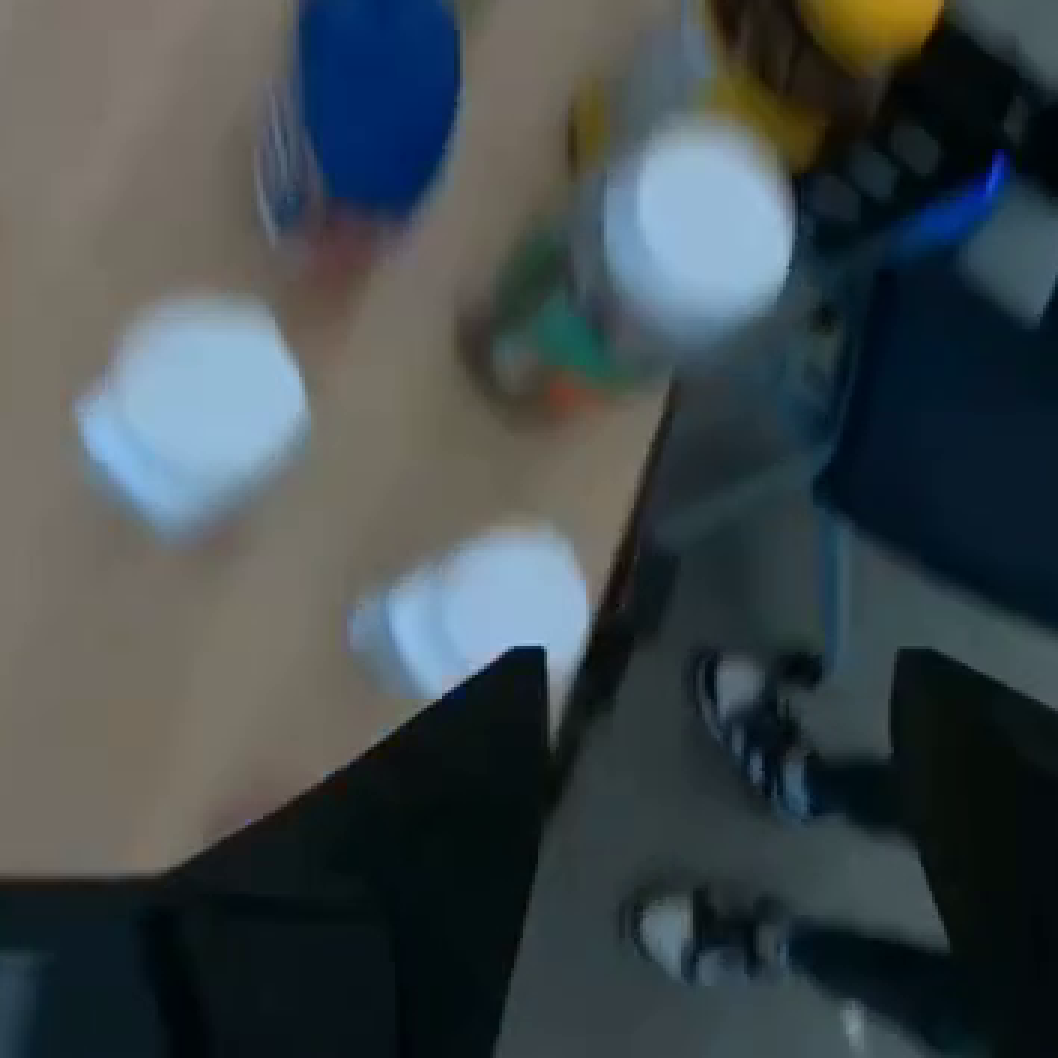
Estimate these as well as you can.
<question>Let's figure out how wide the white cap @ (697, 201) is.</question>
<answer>52 mm</answer>
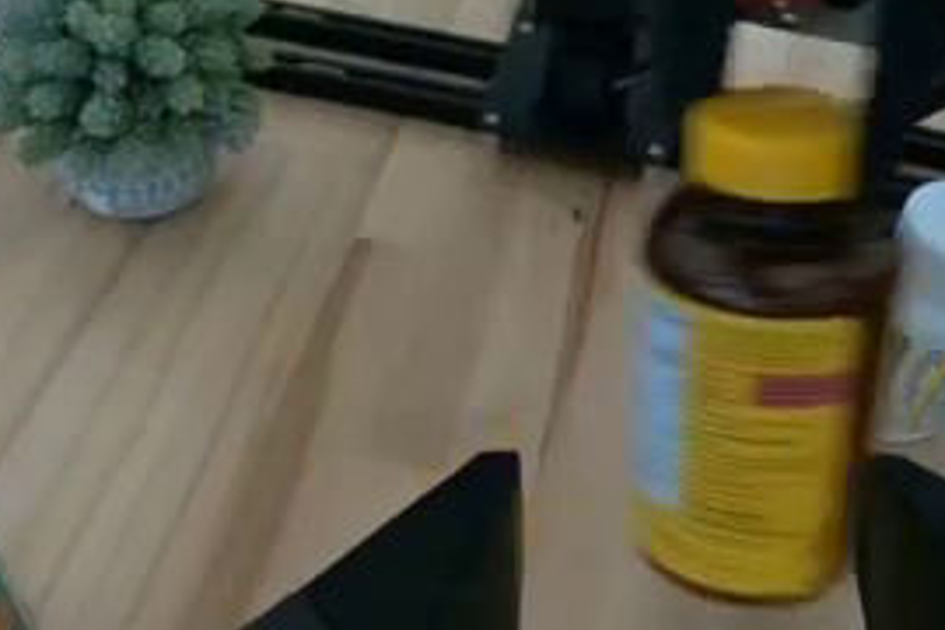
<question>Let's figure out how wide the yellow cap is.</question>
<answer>41 mm</answer>
